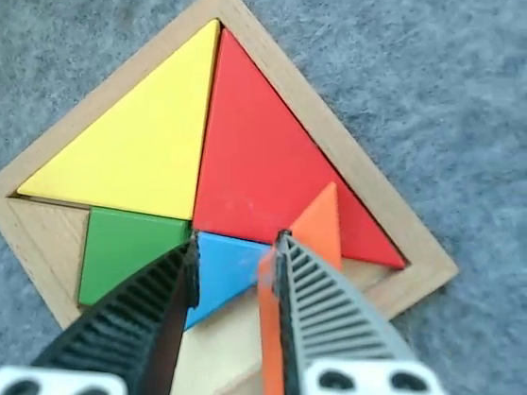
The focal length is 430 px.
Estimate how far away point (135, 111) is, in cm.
14.7
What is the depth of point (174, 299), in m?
0.103
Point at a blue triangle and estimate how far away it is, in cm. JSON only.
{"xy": [229, 274], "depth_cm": 14.1}
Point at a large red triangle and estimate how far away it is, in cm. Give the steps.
Position in the image: (263, 145)
Opposite edges: (206, 230), (316, 146)
Span in the image = sqrt((316 - 206)^2 + (230 - 146)^2) = 138 px
Real span ≈ 4.5 cm
Distance = focal length * real span / span in the image = 430 * 4.5 / 138 = 14.0 cm
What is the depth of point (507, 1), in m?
0.130
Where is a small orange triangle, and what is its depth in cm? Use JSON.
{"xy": [319, 225], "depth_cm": 13.1}
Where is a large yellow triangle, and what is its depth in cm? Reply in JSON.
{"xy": [135, 137], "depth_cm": 14.7}
